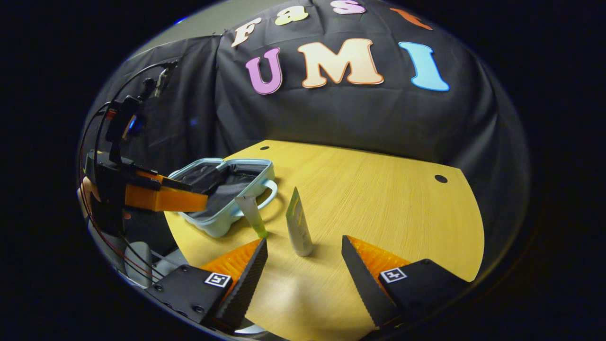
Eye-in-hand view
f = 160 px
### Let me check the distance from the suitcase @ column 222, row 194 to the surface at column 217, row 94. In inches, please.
Estimated: 38.0 inches.

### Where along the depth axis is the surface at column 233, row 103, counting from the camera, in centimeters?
Close to 87.3 centimeters.

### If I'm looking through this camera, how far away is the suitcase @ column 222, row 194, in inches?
The camera is 17.6 inches from the suitcase @ column 222, row 194.

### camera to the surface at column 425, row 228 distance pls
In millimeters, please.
The camera is 233 millimeters from the surface at column 425, row 228.

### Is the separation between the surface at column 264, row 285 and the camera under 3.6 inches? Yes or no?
No.

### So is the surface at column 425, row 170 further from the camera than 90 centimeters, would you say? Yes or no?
No.

